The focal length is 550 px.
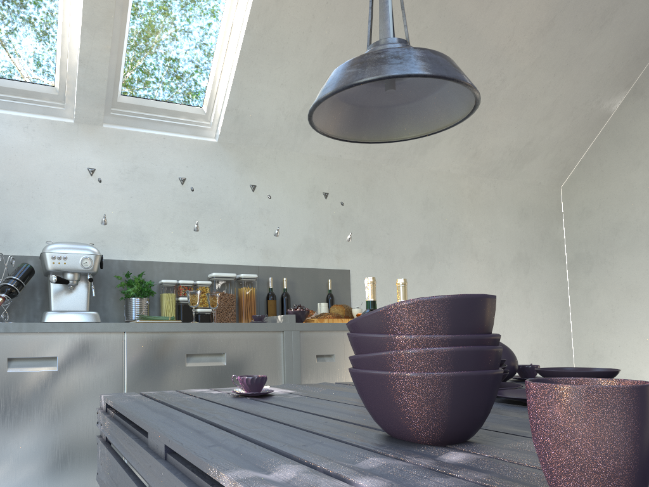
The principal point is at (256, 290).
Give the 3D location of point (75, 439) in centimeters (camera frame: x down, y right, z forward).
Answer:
(78, -95, 290)

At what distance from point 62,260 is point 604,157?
184 inches

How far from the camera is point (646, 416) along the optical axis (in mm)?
452

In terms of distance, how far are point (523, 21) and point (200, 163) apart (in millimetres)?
2546

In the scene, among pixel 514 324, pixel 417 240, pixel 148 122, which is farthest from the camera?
pixel 514 324

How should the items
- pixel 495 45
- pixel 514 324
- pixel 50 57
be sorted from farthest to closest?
1. pixel 514 324
2. pixel 495 45
3. pixel 50 57

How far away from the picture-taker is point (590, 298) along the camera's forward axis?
197 inches

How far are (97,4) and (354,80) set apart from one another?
8.17 feet

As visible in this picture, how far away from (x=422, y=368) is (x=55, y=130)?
3354mm

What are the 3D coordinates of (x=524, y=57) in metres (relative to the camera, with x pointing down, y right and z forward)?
(-1.77, 2.05, 4.20)

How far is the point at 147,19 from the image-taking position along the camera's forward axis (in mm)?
3449

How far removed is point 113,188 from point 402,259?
233 centimetres

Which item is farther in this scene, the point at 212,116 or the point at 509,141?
the point at 509,141

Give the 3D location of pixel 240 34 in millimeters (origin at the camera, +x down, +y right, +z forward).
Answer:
(-1645, -82, 3560)

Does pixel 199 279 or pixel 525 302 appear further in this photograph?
pixel 525 302

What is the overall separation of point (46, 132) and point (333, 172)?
2.09 metres

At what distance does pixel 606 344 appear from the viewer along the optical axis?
4864 mm

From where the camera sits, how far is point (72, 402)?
2.91 meters

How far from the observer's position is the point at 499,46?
4072mm

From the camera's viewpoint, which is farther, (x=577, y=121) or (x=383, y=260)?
(x=577, y=121)

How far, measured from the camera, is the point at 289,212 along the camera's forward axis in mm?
4132

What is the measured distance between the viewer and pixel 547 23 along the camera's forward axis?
405 centimetres

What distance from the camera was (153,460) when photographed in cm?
93
